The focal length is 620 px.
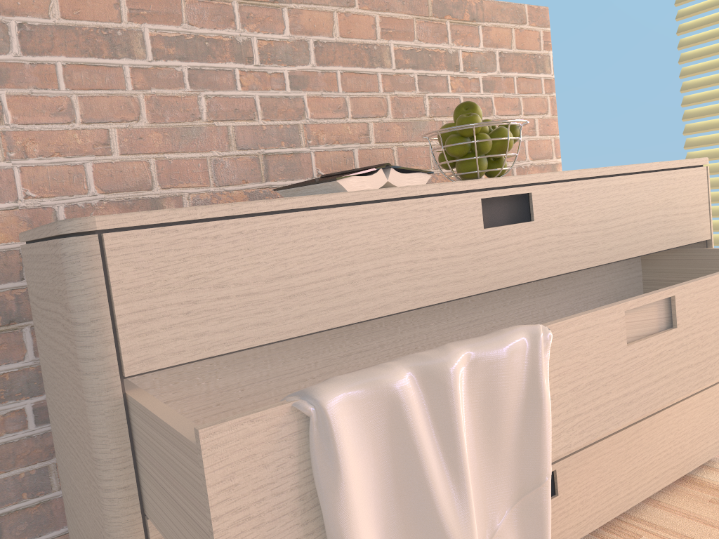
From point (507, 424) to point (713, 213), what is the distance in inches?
106

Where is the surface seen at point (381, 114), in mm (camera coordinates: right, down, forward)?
(47, -332, 1336)

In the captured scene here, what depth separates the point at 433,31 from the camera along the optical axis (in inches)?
55.6

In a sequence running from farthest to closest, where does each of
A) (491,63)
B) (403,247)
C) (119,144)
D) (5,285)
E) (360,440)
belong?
(491,63), (119,144), (5,285), (403,247), (360,440)

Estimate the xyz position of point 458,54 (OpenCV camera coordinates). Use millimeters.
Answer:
(232, -504, 1457)

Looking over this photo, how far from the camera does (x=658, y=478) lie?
1132mm

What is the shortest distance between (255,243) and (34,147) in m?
0.51

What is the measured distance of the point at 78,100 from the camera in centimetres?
100

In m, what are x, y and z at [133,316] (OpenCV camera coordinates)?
(-0.22, 0.05, 0.62)

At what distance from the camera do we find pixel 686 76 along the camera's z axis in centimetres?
283

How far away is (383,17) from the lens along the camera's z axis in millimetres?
1335

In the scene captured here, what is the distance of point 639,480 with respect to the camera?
3.61ft

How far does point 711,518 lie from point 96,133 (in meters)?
1.22

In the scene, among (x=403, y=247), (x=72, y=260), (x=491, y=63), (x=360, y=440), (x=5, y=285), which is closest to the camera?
(x=360, y=440)

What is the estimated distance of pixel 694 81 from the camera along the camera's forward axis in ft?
9.25

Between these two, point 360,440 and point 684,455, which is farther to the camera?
point 684,455

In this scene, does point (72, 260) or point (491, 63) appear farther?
point (491, 63)

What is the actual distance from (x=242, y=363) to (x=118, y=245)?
0.28 metres

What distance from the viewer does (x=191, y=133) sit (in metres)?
1.11

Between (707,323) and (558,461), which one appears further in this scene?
(558,461)

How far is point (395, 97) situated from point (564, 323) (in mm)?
835

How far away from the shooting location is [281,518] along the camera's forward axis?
475 millimetres

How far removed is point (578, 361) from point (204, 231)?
423mm
